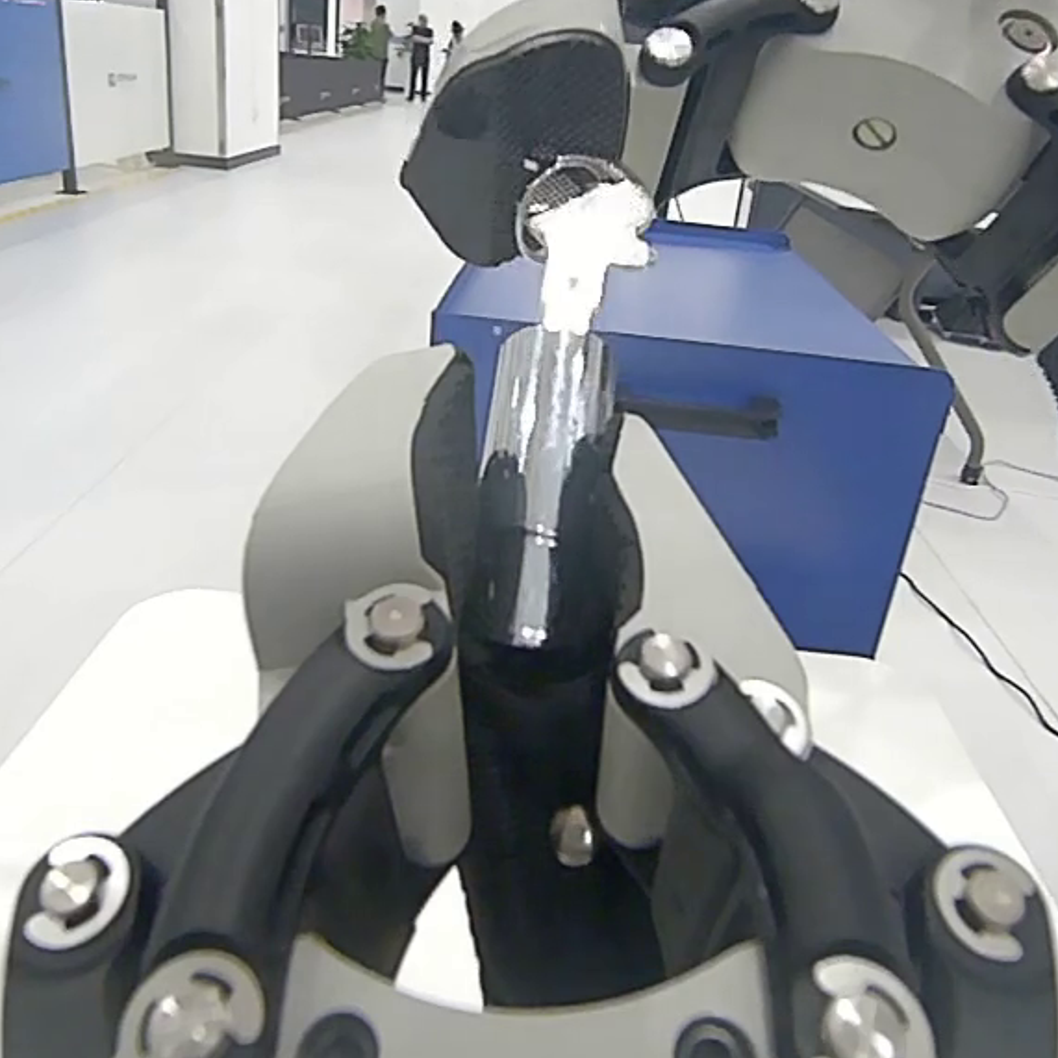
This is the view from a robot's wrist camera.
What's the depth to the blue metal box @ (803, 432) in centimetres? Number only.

69.1

